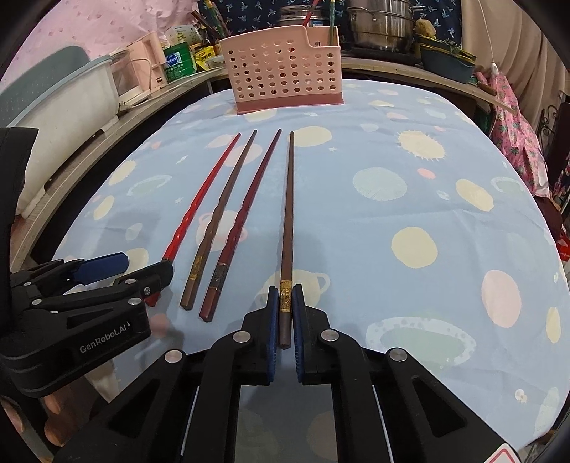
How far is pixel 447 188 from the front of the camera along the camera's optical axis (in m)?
0.163

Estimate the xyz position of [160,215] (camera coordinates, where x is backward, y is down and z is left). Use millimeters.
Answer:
(-197, -24, 127)

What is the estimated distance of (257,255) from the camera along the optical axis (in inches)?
5.95

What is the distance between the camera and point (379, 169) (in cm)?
18.9

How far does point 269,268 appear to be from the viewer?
143mm

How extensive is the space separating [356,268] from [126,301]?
13.0cm

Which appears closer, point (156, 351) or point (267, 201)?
point (156, 351)

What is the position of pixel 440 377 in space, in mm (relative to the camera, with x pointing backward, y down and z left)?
(-81, 76, -85)

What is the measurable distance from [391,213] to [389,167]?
0.062 metres

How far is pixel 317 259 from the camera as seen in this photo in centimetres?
14.2

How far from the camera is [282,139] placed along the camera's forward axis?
24.5 centimetres

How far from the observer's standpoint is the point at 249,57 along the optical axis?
24.9 centimetres

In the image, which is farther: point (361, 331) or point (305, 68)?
point (305, 68)

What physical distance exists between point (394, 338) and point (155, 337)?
15.0cm

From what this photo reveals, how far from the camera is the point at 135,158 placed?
313 millimetres

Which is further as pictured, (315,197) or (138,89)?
(138,89)

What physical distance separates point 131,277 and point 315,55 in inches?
13.92

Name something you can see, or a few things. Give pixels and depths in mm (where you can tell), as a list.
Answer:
- pink perforated basket [285,74]: 275 mm
- pink appliance [139,74]
- red chopstick [200,199]: 197 mm
